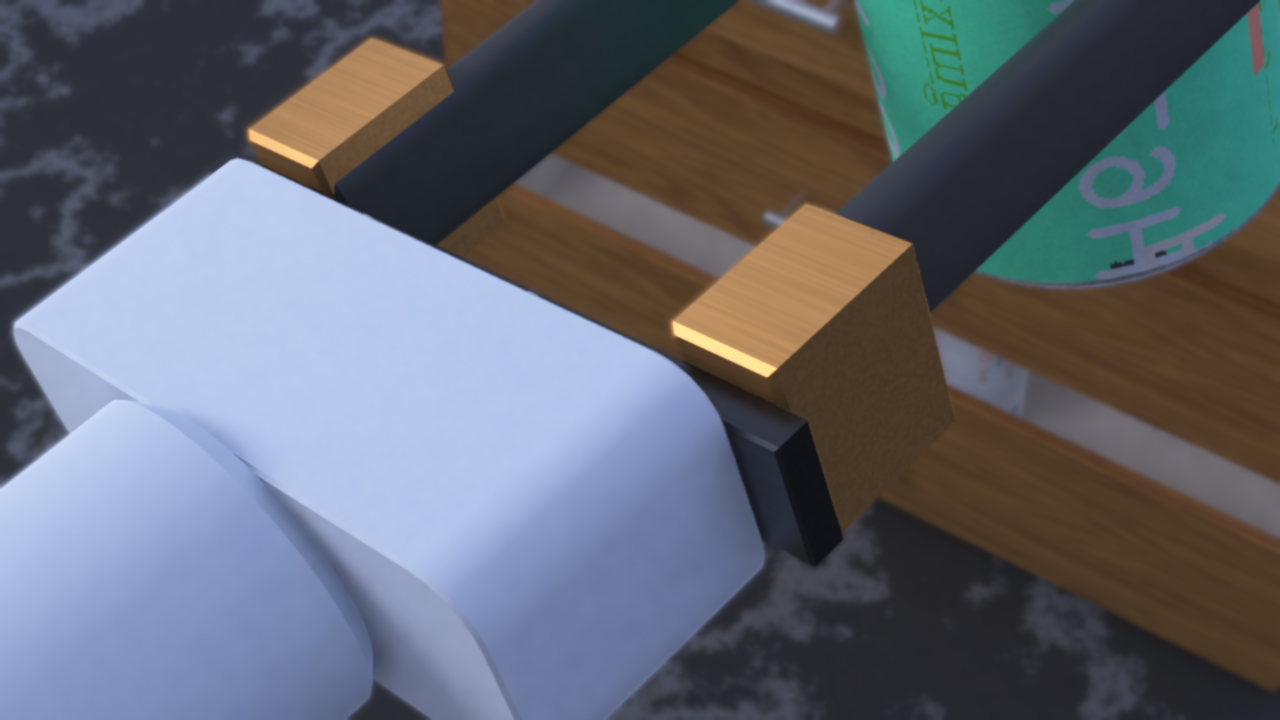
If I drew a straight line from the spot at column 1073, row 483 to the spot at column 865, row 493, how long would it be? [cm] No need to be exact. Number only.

125

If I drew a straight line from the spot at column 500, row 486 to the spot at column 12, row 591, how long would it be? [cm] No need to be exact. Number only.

6

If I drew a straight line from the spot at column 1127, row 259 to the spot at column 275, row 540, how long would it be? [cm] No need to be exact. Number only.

16

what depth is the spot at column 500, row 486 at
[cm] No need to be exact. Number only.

25

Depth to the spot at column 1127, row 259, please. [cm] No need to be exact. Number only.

36

